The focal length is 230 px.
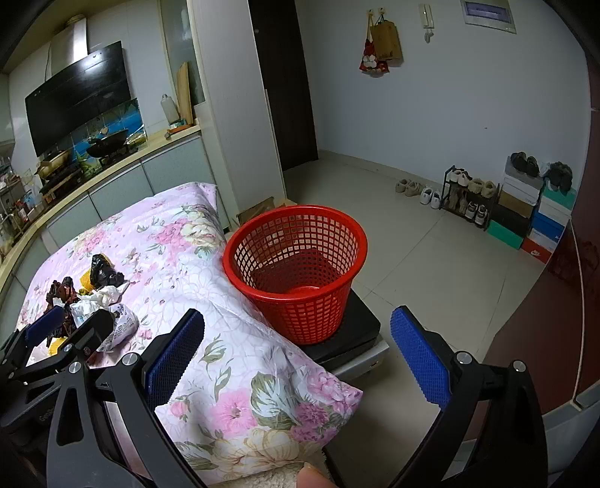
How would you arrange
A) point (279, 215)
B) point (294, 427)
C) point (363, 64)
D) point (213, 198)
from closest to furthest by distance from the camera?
1. point (294, 427)
2. point (279, 215)
3. point (213, 198)
4. point (363, 64)

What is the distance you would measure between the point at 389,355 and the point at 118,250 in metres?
0.919

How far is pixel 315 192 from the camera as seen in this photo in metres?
1.884

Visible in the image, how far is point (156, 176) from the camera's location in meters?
1.091

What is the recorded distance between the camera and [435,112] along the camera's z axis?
4.188ft

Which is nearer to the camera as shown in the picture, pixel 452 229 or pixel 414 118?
pixel 452 229

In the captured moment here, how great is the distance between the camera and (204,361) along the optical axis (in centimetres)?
18.8

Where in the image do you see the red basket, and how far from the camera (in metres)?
(296, 270), 0.474 metres

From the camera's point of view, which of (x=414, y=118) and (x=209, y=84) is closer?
(x=209, y=84)

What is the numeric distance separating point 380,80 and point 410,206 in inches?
43.03

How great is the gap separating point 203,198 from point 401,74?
1766 millimetres

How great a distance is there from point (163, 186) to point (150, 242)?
99.3 cm

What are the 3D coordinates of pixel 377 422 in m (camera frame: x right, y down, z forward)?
(0.270, 0.595, 0.577)

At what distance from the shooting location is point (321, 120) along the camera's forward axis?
222.4 cm

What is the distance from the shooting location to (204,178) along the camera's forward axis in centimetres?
130.0

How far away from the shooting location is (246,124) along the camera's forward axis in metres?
1.041

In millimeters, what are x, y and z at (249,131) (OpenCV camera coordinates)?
(-251, -594, 1067)

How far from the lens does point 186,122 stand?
1.128m
